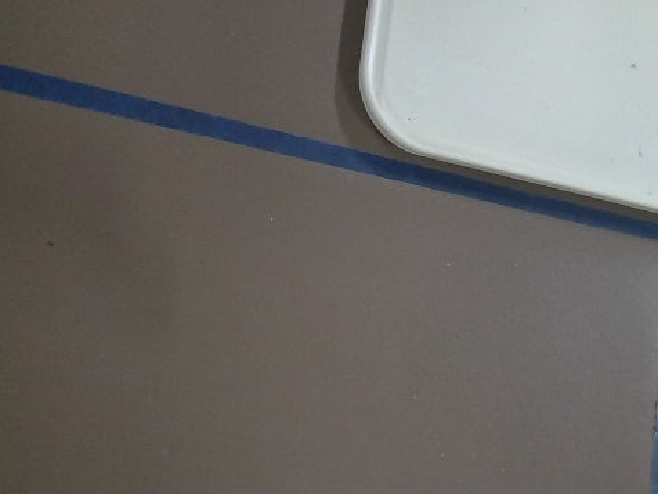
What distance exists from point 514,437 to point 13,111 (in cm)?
26.4

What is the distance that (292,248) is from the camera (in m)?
0.281

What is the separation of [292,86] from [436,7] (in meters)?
0.086

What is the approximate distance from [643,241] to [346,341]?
18.2 centimetres

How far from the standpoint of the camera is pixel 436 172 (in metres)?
0.309

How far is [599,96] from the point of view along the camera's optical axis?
13.63 inches

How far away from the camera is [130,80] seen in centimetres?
26.4

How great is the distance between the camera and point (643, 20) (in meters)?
0.363

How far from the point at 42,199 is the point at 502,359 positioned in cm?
21.8

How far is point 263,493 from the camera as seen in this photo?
266 millimetres

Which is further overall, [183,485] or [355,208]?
[355,208]

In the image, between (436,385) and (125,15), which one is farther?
(436,385)

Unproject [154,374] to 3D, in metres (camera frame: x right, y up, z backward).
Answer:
(-0.070, -0.051, -0.256)

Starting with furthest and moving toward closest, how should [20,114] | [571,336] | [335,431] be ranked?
1. [571,336]
2. [335,431]
3. [20,114]

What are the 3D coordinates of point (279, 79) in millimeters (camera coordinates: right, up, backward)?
(-21, 73, -286)

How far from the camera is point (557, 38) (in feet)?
1.115

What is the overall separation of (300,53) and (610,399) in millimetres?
234

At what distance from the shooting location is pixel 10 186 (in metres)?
0.245

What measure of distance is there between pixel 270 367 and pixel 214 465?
46mm

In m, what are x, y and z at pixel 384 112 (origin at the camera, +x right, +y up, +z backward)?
(0.025, 0.060, -0.293)

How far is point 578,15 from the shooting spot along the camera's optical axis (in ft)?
1.137

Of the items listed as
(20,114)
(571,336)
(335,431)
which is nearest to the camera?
(20,114)

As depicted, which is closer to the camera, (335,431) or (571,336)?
(335,431)
